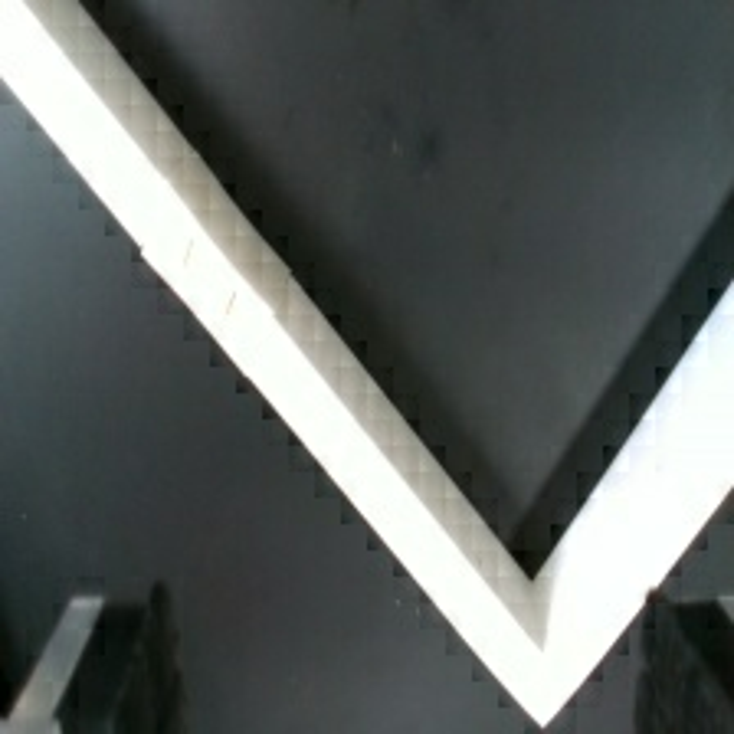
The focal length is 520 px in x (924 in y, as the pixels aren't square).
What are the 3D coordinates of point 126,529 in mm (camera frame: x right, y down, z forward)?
(-134, 51, 283)

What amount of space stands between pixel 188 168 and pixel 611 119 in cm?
17.4

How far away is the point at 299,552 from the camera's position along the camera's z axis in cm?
27.6

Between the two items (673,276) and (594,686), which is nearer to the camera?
(673,276)

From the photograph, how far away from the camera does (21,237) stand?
246mm

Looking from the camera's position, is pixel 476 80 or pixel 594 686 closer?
pixel 476 80

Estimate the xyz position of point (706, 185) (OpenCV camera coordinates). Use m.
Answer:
(0.137, -0.041, 0.213)

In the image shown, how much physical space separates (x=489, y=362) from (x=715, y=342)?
0.092 metres

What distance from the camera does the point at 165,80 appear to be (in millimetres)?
222

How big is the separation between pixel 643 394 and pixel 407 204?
119mm

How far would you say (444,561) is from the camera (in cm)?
23.1

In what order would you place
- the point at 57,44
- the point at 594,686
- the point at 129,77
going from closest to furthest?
the point at 57,44 < the point at 129,77 < the point at 594,686

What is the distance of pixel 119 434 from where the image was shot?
268 millimetres

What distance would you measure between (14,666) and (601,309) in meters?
0.353

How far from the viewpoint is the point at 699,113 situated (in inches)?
8.15

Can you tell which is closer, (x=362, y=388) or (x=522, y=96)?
(x=522, y=96)

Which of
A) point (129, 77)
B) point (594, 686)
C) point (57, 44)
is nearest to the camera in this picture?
point (57, 44)

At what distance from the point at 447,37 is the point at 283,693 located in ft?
0.722

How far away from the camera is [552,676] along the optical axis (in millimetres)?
242

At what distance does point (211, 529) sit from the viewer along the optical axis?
0.910 feet

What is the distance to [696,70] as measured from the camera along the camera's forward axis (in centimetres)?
20.3

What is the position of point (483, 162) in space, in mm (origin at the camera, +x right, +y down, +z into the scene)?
(47, -47, 219)

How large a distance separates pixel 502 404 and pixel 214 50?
156mm
